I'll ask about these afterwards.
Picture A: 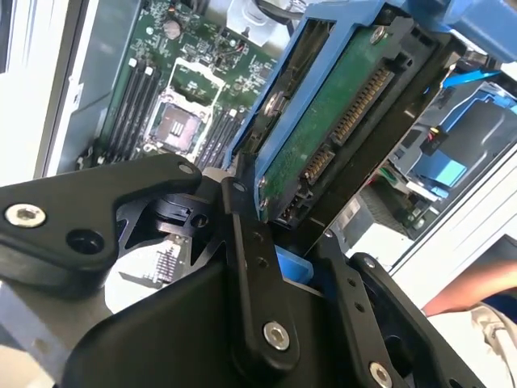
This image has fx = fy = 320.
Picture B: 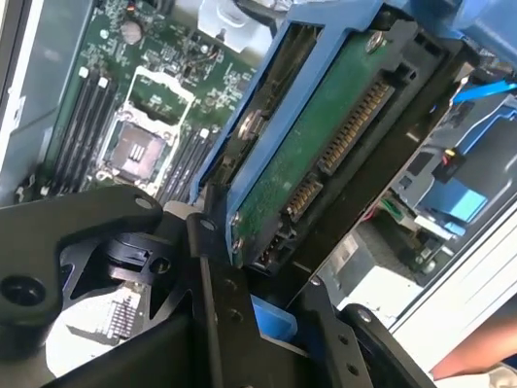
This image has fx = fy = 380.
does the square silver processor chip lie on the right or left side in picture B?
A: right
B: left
B
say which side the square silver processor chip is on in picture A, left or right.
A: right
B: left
B
